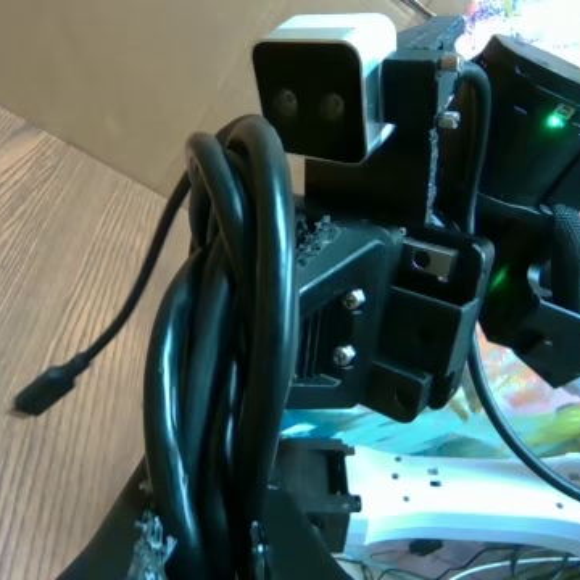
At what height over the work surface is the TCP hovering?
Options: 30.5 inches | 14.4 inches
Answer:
14.4 inches
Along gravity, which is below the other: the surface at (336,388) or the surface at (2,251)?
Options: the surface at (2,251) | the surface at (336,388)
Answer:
the surface at (2,251)
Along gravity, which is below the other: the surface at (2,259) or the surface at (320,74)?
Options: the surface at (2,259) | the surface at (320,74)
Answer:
the surface at (2,259)
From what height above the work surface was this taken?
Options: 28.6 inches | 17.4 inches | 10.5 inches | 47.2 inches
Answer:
17.4 inches
